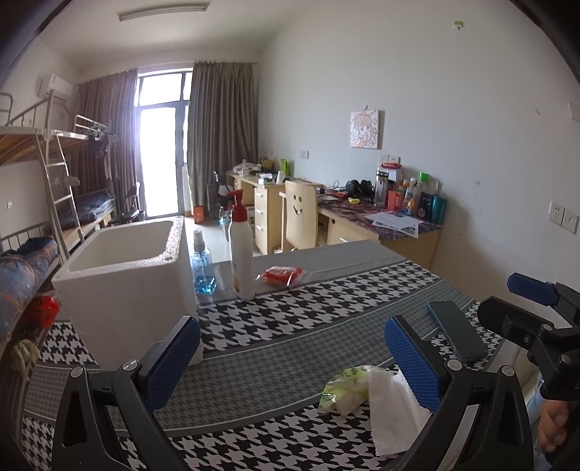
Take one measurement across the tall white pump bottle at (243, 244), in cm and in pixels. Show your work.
Real span ≈ 3.8 cm
Opposite edges: (230, 245), (253, 244)
Span in the image = sqrt((253 - 230)^2 + (245 - 244)^2) = 23 px
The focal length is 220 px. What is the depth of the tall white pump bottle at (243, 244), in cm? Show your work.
Distance = focal length * real span / span in the image = 220 * 3.8 / 23 = 36.3 cm
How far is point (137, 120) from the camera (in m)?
2.40
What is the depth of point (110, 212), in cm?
239.0
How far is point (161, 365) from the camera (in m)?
0.07
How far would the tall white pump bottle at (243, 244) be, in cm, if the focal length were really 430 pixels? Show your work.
Distance = focal length * real span / span in the image = 430 * 3.8 / 23 = 71.0 cm
